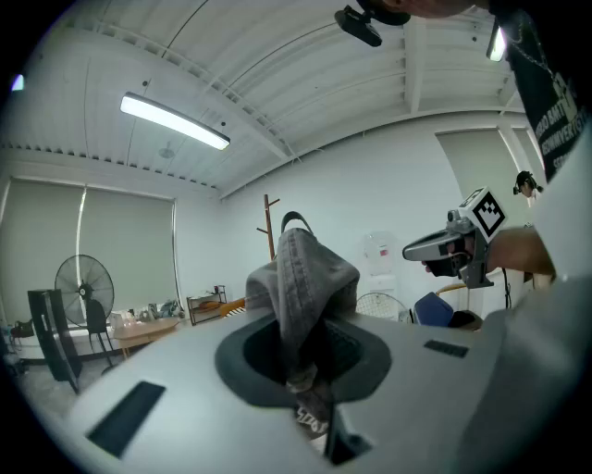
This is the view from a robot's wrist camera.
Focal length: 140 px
So how far away from us is the point at column 170, row 222 in this picture (m)? Leave out the unit.
2.07
Please give distance of the point near column 301, row 278 from the coat rack near column 268, row 223. Give it in m. Leave out the unit.
0.98
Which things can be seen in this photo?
A grey cloth, a gripper, a large fan, a wooden coat stand, tables, chairs, window blinds, ceiling lights and a hand-held device with a black-and-white marker are in view.
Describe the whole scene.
A fisheye view shows a white-walled room with a white beamed ceiling, where a piece of grey fabric hangs in front of the camera. On the right, a person's arm reaches in with a grey device carrying a patterned marker. Behind are a fan, a wooden stand, some furniture and windows covered by blinds.
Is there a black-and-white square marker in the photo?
Yes, on the hand-held device.
nearer the camera? the point near column 301, row 278 or the coat rack near column 268, row 223
point near column 301, row 278
